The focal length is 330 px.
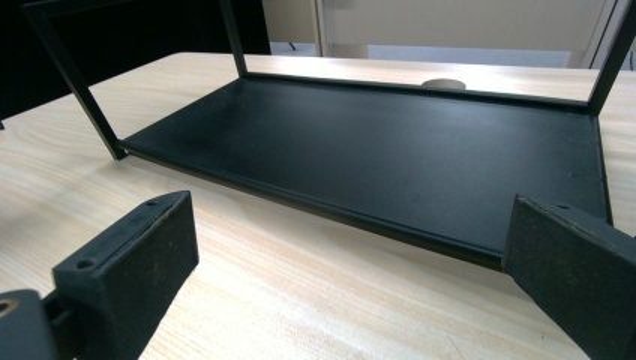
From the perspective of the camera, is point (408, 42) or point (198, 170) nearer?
point (198, 170)

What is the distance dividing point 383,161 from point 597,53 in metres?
1.287

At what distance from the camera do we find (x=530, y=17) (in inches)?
46.22

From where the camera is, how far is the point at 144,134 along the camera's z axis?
1.470ft

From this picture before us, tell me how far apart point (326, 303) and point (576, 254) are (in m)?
0.180

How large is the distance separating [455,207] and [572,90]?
0.333 meters

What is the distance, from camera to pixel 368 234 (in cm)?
27.8

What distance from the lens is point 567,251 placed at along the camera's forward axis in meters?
0.074

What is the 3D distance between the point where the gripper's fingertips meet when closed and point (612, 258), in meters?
0.070

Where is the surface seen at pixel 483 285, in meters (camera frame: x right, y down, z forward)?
(0.116, 0.074, 0.227)

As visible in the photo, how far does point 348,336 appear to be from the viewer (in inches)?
8.21

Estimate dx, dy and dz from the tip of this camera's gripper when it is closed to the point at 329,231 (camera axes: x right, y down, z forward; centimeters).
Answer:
(0.1, 3.9, 17.2)

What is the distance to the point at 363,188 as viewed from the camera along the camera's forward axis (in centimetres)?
30.6

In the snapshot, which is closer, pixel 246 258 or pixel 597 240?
pixel 597 240

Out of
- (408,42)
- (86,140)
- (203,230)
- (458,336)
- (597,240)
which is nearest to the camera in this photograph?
(597,240)

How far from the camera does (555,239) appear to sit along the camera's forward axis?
0.251 feet

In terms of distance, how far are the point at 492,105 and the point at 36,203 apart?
1.814 feet

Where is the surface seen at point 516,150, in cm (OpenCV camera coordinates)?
(20.1, -3.0, 32.8)

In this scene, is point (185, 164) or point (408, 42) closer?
point (185, 164)

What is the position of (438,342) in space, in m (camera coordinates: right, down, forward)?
(0.074, 0.100, 0.199)

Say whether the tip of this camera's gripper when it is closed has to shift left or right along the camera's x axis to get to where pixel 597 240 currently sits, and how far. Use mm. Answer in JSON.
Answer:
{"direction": "right", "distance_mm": 50}

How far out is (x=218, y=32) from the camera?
53.31 inches

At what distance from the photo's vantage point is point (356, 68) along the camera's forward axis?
23.97 inches

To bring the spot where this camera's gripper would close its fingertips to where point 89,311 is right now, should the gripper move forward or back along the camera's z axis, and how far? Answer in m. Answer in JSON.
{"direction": "back", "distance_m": 0.052}

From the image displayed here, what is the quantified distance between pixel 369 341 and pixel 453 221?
11.7cm

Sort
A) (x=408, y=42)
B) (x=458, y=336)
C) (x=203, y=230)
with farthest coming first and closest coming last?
(x=408, y=42) > (x=203, y=230) > (x=458, y=336)

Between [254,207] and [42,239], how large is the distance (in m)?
0.208
